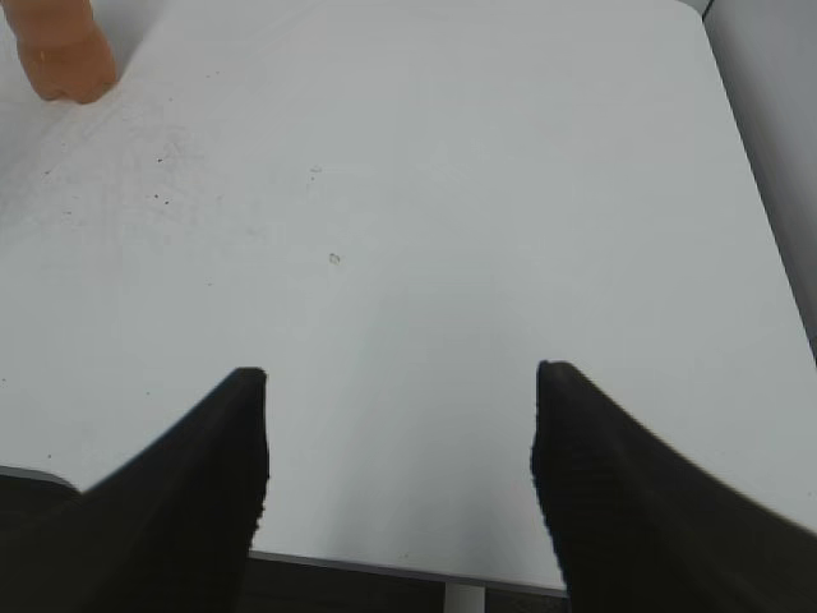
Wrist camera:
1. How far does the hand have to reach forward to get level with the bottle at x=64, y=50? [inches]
About 14.8 inches, forward only.
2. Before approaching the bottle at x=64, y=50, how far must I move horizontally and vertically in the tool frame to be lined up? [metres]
It's 0.231 metres left and 0.039 metres up in the gripper's frame.
